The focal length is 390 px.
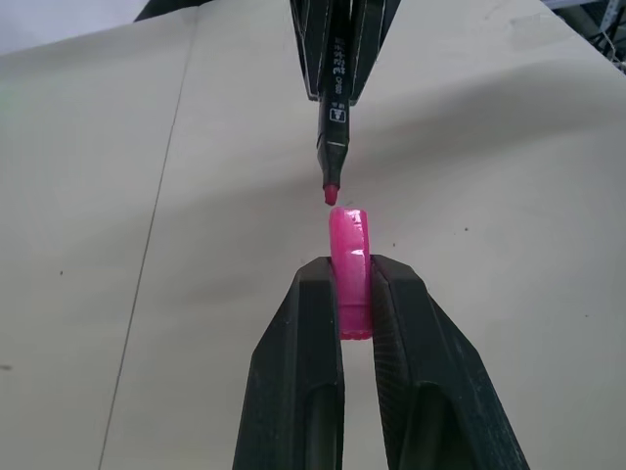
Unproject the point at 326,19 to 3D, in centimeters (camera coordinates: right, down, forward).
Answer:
(0.4, -6.4, 11.3)

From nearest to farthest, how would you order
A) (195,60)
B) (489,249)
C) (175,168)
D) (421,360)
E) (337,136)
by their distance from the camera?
(421,360)
(337,136)
(489,249)
(175,168)
(195,60)

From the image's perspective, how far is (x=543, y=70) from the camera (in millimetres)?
298

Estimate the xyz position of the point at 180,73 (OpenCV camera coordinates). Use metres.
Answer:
(-0.142, -0.174, 0.410)

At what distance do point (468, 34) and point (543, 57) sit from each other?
7.0 centimetres

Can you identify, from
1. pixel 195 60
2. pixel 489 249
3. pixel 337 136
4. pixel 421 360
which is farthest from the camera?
pixel 195 60

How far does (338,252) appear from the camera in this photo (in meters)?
0.094

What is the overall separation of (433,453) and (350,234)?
0.050 m

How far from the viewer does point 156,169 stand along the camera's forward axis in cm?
31.4

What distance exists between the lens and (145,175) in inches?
12.31

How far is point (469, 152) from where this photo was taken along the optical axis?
0.844ft

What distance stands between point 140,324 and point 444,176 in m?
0.209

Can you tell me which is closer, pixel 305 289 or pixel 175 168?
pixel 305 289

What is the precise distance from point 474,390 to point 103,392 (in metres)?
0.210

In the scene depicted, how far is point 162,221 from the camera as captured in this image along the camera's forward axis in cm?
27.6

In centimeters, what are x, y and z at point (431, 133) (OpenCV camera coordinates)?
(8.4, -7.3, 27.3)

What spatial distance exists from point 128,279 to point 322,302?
0.214m

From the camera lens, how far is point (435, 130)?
27.4 centimetres

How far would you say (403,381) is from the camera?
0.202 feet

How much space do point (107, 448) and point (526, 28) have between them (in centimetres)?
43.6

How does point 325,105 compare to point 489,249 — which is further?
point 489,249

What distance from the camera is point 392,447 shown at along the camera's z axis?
0.228 ft

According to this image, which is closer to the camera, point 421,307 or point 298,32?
point 421,307
